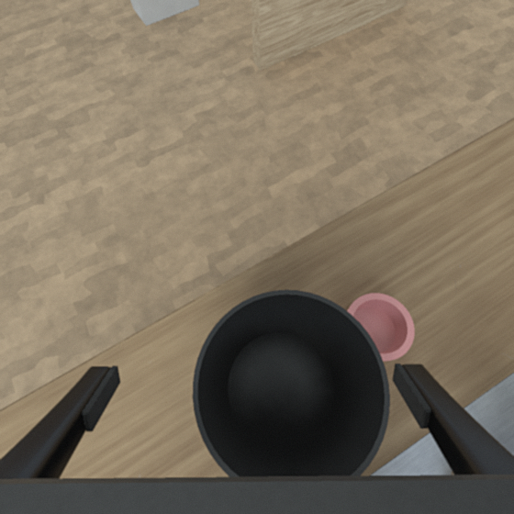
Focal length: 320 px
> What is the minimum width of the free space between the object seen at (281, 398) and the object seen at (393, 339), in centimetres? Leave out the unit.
1.3
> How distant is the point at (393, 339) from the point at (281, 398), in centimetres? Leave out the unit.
8.3
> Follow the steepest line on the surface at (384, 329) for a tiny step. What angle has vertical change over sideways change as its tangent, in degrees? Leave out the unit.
0
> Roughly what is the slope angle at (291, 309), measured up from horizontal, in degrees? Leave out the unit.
88
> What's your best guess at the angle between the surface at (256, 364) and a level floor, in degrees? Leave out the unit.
0
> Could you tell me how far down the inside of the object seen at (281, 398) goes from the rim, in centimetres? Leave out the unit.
8.4
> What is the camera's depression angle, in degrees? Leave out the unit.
67
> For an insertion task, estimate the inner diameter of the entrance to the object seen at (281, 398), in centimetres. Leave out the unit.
7.3
